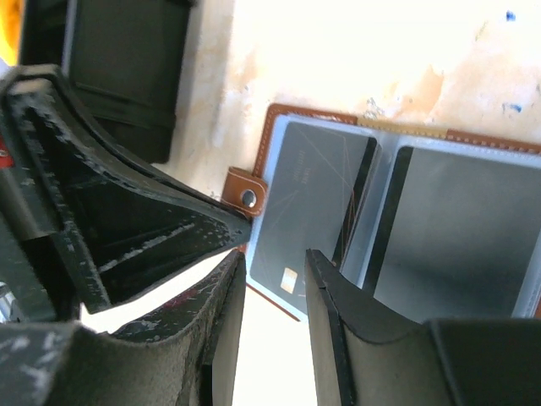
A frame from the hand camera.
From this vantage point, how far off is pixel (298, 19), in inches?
Approx. 7.9 in
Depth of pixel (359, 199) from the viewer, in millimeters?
Approx. 156 mm
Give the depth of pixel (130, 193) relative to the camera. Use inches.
Approx. 6.4 in
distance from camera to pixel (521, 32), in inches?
Approx. 5.0 in
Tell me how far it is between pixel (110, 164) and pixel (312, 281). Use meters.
Approx. 0.091 m
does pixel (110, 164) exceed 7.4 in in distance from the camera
No
